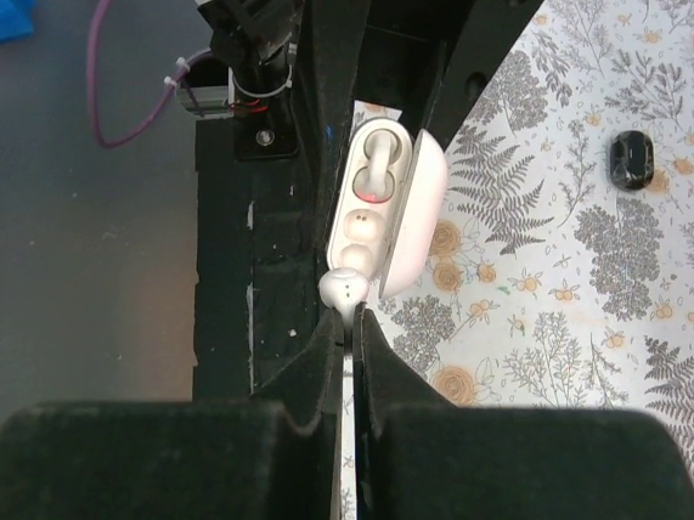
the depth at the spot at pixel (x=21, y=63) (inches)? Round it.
about 22 in

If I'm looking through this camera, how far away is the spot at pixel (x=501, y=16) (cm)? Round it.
about 16 cm

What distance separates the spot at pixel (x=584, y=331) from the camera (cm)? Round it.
about 45 cm

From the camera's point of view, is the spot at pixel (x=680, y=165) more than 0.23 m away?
yes

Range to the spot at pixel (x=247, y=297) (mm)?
about 469 mm

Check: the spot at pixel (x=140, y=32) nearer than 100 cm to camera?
yes

